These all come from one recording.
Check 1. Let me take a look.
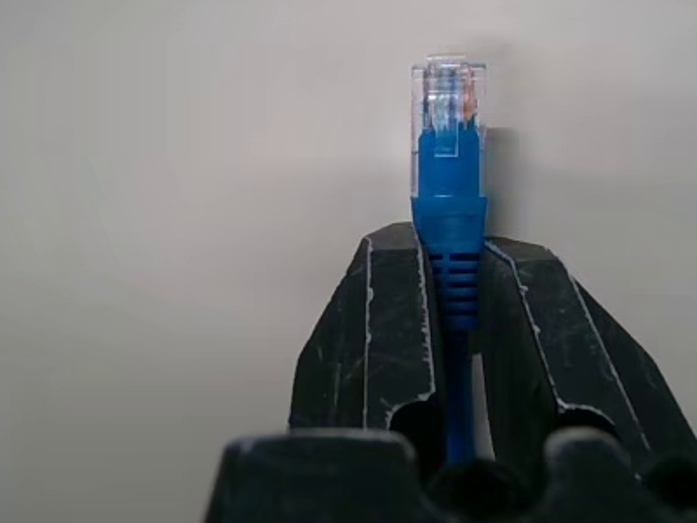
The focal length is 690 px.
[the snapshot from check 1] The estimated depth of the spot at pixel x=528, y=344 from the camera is 69 millimetres.
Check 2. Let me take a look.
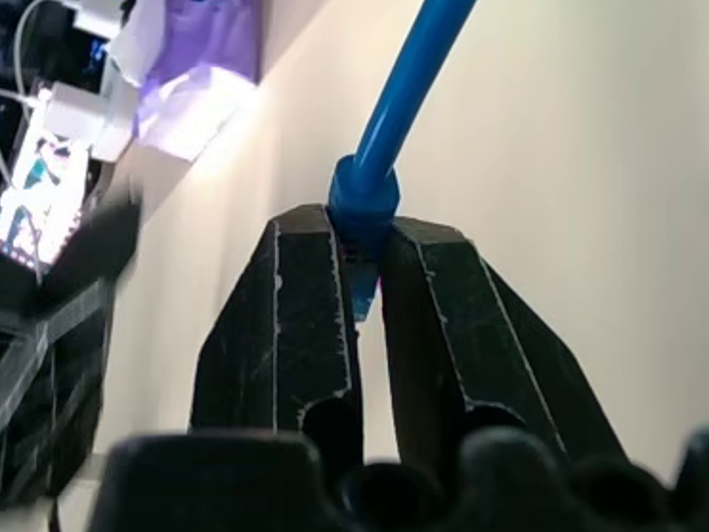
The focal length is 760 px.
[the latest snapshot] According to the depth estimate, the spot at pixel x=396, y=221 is 103 millimetres from the camera.
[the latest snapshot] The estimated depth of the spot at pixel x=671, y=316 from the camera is 170 millimetres.
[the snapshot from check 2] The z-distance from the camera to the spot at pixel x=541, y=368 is 74 millimetres.
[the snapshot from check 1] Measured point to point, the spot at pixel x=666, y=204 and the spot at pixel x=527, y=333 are 48 millimetres apart.
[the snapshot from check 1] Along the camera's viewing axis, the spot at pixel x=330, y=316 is 87 millimetres out.
